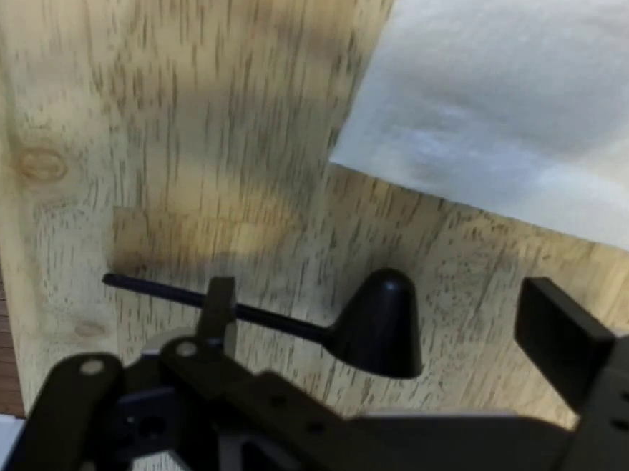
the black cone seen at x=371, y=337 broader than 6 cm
nope
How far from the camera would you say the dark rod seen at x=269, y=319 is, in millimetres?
approx. 187 mm
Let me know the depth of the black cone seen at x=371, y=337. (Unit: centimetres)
approx. 17.7 cm
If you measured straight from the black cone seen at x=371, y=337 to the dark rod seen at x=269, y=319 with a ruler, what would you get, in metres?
approx. 0.036 m
